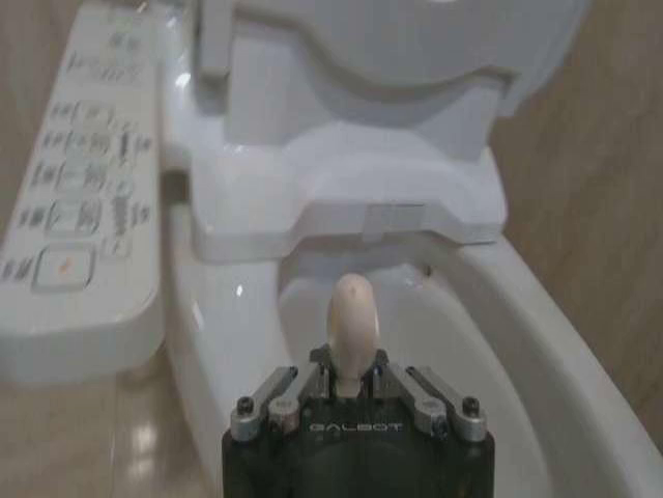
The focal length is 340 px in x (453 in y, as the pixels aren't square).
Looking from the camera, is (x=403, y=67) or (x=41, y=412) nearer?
(x=403, y=67)

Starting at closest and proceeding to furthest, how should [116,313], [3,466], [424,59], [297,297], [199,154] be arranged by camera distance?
[116,313]
[199,154]
[424,59]
[297,297]
[3,466]

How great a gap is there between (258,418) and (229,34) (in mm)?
235

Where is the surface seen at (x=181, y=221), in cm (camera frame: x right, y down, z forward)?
(-14.0, -2.1, 30.4)

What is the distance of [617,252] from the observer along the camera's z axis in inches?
22.78

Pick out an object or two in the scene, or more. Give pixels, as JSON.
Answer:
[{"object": "toilet brush", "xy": [353, 322]}]

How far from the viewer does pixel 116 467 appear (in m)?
0.562

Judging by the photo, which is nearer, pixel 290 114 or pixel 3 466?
pixel 290 114

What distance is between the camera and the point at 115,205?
18.2cm

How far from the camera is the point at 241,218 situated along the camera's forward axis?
0.291 m

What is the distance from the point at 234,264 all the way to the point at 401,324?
0.837 feet

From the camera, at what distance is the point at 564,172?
647 mm

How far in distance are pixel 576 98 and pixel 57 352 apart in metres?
0.784

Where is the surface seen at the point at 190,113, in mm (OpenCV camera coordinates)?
(-129, -92, 295)

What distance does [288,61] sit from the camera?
0.297 meters

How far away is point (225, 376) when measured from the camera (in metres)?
0.221

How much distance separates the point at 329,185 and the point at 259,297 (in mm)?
116

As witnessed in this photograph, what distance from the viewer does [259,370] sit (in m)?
0.229
